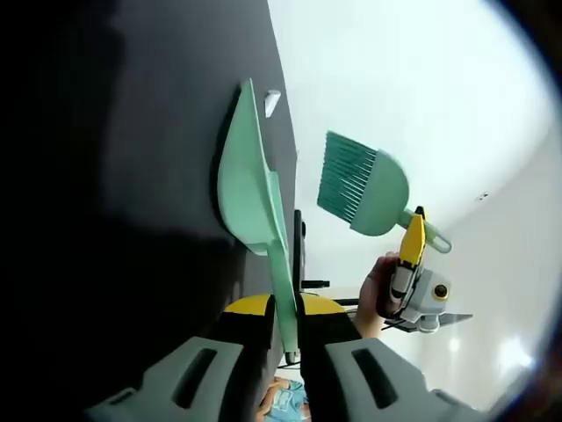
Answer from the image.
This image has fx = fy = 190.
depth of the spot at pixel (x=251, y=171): 10 centimeters
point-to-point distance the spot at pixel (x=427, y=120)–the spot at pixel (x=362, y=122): 27 centimeters
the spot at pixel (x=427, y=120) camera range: 47 centimeters
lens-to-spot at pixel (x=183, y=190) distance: 8 centimeters
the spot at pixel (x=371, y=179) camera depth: 19 centimeters
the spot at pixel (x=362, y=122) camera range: 55 centimeters
